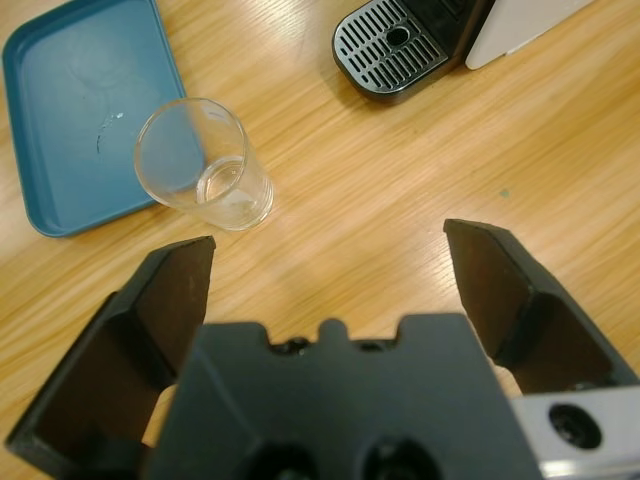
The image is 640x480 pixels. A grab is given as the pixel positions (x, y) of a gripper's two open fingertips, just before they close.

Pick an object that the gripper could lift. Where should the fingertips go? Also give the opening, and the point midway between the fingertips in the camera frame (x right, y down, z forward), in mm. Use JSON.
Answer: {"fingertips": [[160, 210], [249, 121]], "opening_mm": 90, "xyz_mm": [-87, -67, 212]}

